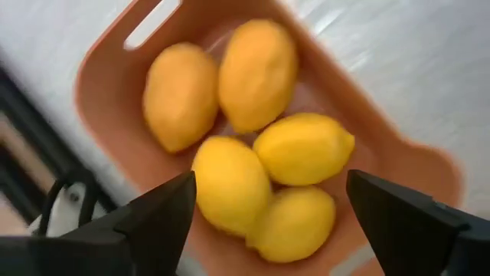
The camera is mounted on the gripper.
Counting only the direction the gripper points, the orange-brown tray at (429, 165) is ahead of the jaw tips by 2.9 centimetres.
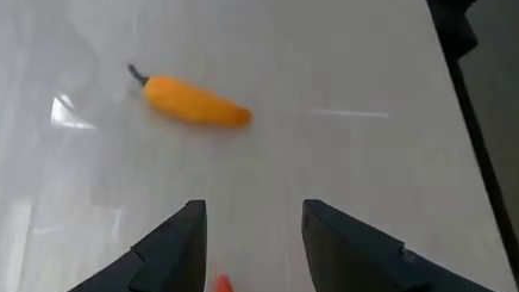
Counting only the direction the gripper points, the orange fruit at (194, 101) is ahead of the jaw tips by 8.9 centimetres.
